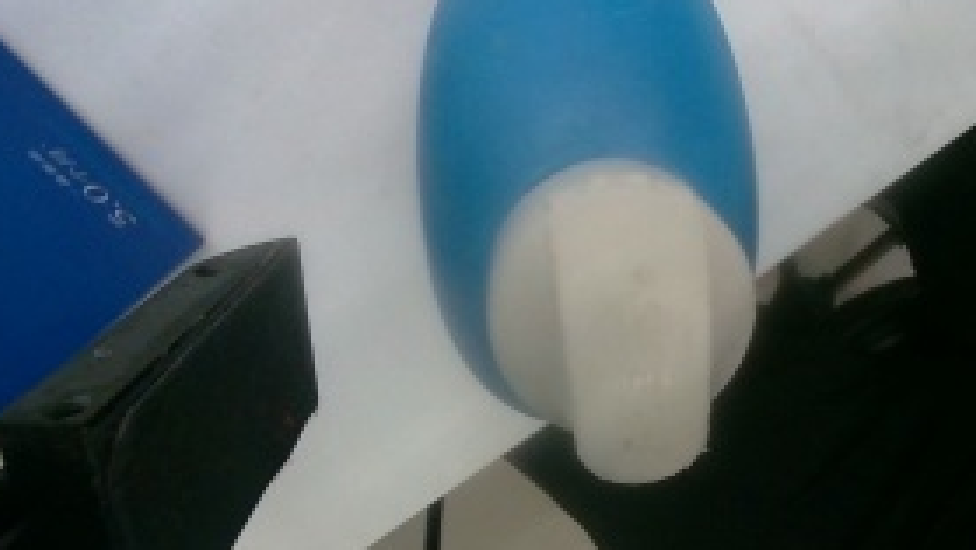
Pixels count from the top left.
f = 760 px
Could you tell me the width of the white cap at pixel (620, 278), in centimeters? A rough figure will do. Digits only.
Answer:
3
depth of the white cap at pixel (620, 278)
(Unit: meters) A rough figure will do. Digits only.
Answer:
0.09
